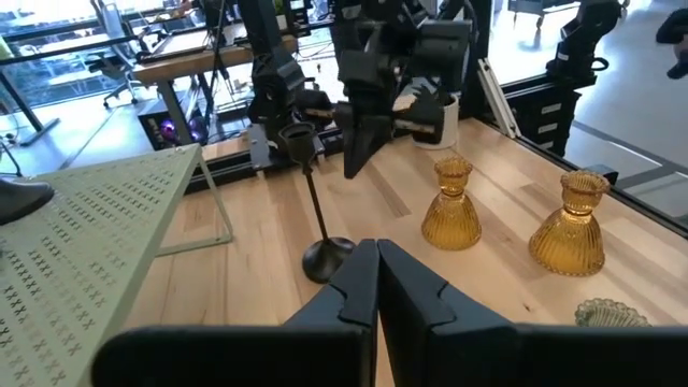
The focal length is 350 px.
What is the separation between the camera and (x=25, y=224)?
1.056 ft

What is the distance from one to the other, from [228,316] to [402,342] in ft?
1.15

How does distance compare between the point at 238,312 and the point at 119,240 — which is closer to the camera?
the point at 119,240

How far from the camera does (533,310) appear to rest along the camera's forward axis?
12.89 inches

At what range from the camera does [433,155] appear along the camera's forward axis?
598mm

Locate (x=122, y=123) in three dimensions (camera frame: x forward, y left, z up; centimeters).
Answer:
(359.3, 233.8, 77.2)

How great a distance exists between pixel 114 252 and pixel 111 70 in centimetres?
454.2

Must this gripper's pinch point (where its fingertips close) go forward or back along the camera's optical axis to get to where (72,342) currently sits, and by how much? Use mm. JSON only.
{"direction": "forward", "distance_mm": 93}

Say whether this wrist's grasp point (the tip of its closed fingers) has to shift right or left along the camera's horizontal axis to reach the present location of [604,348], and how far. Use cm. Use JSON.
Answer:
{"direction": "right", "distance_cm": 1.6}

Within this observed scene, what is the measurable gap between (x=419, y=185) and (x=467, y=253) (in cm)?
15.5

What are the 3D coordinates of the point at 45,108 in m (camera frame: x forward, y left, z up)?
(3.814, 3.333, 0.989)

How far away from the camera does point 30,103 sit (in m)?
3.75

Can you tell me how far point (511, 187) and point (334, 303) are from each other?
48.5 centimetres

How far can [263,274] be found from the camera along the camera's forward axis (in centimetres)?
42.4

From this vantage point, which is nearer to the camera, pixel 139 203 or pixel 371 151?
pixel 139 203

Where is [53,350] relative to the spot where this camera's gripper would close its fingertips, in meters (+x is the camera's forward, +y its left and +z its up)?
(0.090, 0.180, -0.070)

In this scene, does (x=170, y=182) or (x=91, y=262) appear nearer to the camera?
(x=91, y=262)

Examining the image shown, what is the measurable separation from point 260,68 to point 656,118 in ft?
8.88

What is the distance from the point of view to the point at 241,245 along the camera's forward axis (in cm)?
47.8

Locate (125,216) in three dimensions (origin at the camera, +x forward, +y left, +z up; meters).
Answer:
(0.307, 0.197, -0.017)

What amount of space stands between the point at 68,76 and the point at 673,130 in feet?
17.54

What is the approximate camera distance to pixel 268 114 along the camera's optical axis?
0.57 metres

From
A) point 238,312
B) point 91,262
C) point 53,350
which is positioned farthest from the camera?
point 238,312

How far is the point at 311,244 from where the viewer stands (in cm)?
45.8

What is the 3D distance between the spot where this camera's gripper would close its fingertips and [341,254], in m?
0.30

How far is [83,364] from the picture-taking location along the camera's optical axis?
0.19m

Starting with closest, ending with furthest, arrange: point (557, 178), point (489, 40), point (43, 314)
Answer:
point (43, 314) < point (557, 178) < point (489, 40)
